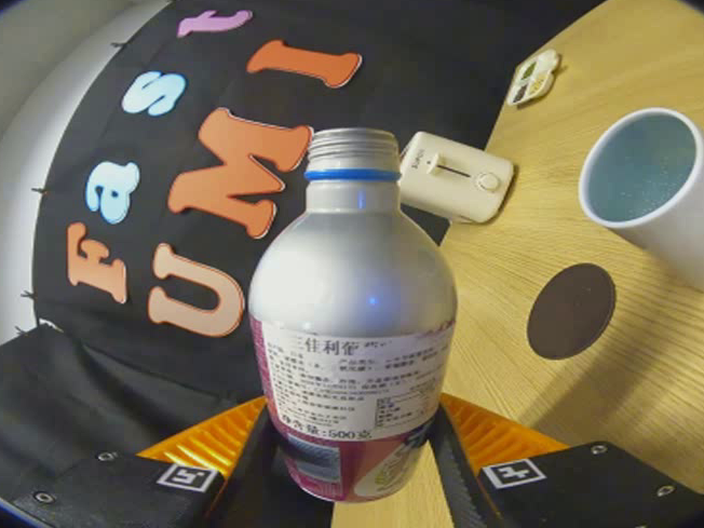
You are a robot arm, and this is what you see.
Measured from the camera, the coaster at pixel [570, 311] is 24.8 centimeters away.
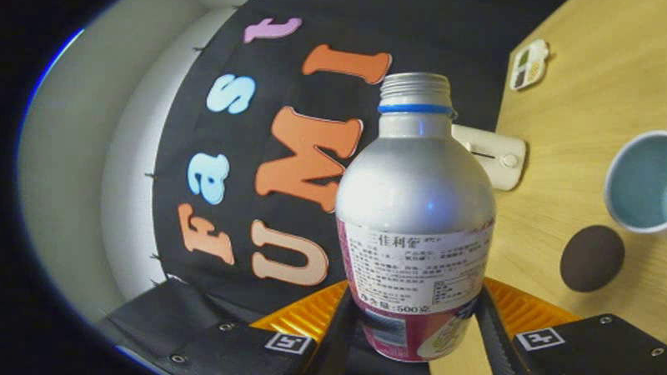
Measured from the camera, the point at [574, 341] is 4.7 centimeters away.
